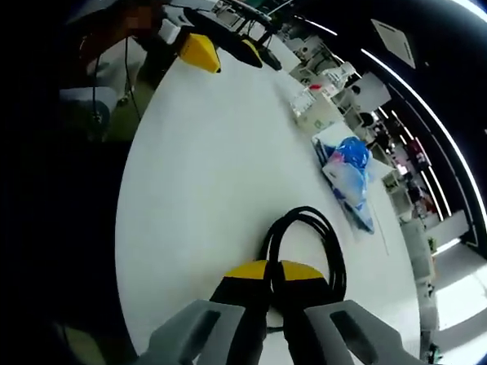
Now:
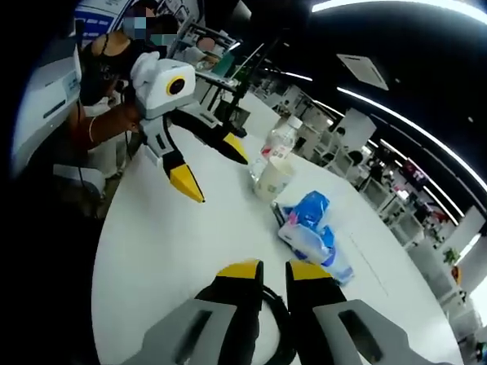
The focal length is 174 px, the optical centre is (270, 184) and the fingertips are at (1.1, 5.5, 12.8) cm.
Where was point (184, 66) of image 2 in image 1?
out of view
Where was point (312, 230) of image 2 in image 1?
[359, 172]
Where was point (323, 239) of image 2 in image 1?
[364, 183]
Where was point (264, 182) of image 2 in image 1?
[311, 115]
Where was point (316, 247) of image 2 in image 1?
[357, 189]
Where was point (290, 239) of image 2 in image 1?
[334, 176]
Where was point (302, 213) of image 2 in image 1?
[348, 154]
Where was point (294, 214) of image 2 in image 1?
[339, 153]
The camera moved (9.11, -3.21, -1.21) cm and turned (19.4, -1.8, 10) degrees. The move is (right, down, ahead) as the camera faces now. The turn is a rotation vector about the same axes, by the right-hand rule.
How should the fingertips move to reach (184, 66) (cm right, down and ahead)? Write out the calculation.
Same point in image 1: out of view, so can't triangulate
Estimated depth ~ 15.0 cm
Right of the camera ~ -10.1 cm
Down from the camera ~ -13.9 cm
From the fingertips = (right, down, depth) - fingertips = (-10.1, -13.9, 15.0) - (1.1, 5.5, 12.8) = (-11.2, -19.4, 2.2) cm
Is that point where the fingertips would close? no
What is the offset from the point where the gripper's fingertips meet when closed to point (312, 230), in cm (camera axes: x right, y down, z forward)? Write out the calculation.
Same point in image 1: (359, 172)
Lens distortion: too large to triangulate
Estimated depth ~ 27.5 cm
Right of the camera ~ 6.9 cm
Down from the camera ~ 7.6 cm
From the fingertips = (right, down, depth) - fingertips = (6.9, 7.6, 27.5) - (1.1, 5.5, 12.8) = (5.8, 2.1, 14.7) cm
Is that point where the fingertips would close? no
